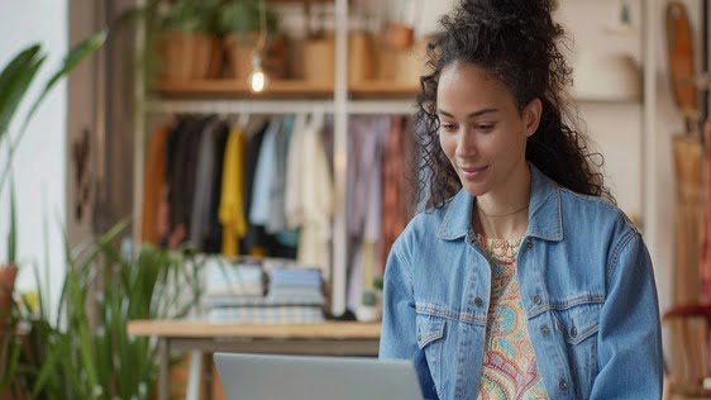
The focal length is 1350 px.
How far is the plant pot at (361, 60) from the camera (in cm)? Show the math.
Opposite edges: (360, 31), (360, 83)
Real span ≈ 27.3 cm
Span in pixels = 83 - 31 = 52 px
Depth = focal length × real span / span in pixels = 1350 × 27.3 / 52 = 708.8 cm
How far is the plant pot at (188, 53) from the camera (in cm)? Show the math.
Opposite edges: (161, 56), (223, 56)
Real span ≈ 32.9 cm
Span in pixels = 223 - 161 = 62 px
Depth = focal length × real span / span in pixels = 1350 × 32.9 / 62 = 716.4 cm
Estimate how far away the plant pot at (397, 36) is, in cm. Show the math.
Opposite edges: (384, 36), (414, 36)
Real span ≈ 15.9 cm
Span in pixels = 414 - 384 = 30 px
Depth = focal length × real span / span in pixels = 1350 × 15.9 / 30 = 715.5 cm
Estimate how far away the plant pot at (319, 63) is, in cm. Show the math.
Opposite edges: (318, 38), (317, 83)
Real span ≈ 23.6 cm
Span in pixels = √((318 - 317)² + (83 - 38)²) = 45 px
Depth = focal length × real span / span in pixels = 1350 × 23.6 / 45 = 708.0 cm
